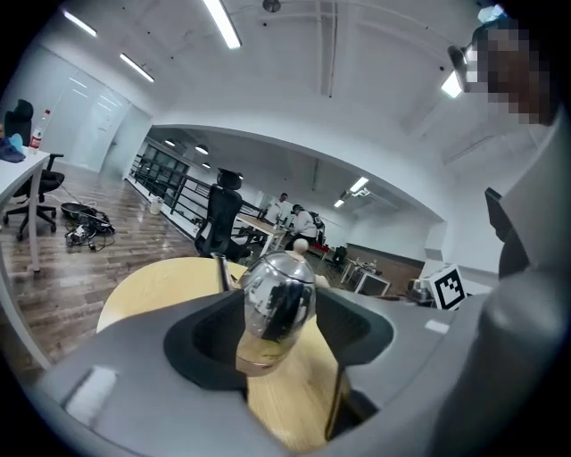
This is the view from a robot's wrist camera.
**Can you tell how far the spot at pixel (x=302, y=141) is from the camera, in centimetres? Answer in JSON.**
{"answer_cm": 190}

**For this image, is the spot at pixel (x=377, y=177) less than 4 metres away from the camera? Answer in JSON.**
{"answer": true}

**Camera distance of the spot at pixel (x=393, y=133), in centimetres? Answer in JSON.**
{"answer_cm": 167}

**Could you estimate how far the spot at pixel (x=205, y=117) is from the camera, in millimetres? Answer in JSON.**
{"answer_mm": 2284}

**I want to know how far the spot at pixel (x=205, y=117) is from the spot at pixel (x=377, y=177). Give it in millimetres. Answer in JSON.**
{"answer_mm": 3647}

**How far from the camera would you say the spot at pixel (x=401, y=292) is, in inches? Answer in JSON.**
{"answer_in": 87}

